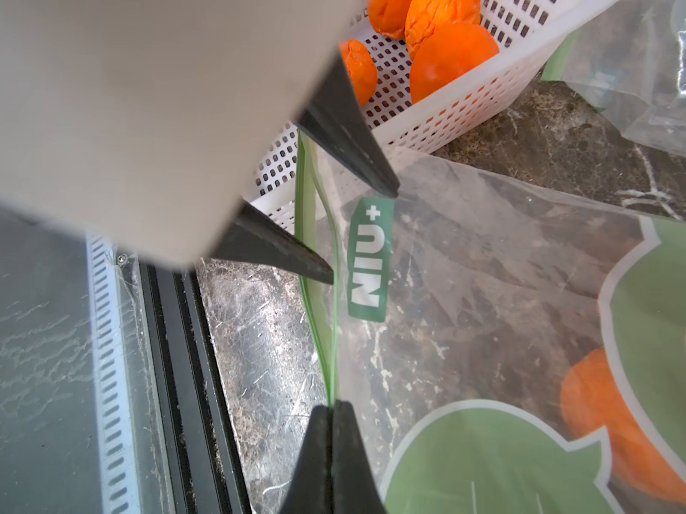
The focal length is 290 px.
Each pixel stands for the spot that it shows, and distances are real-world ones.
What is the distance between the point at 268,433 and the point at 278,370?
4.6 centimetres

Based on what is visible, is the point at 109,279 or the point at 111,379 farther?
the point at 109,279

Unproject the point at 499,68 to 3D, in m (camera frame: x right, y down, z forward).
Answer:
(0.095, -0.108, 0.179)

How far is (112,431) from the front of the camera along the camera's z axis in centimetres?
26.6

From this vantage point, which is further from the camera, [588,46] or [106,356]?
[106,356]

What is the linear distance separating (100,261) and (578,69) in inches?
19.95

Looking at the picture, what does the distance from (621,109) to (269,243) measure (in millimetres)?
303

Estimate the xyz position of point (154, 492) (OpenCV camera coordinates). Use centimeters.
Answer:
(-16.2, 18.8, 24.0)

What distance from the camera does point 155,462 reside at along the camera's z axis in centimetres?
24.7

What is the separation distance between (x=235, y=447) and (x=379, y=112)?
33.1cm

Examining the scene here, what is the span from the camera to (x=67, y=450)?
0.882 feet

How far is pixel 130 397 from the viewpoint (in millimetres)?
272

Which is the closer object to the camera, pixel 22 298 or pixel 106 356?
pixel 106 356

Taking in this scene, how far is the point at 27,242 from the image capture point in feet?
1.245

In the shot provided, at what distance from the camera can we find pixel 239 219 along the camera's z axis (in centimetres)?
8.9

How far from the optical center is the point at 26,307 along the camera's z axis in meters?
0.341

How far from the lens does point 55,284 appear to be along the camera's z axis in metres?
0.342
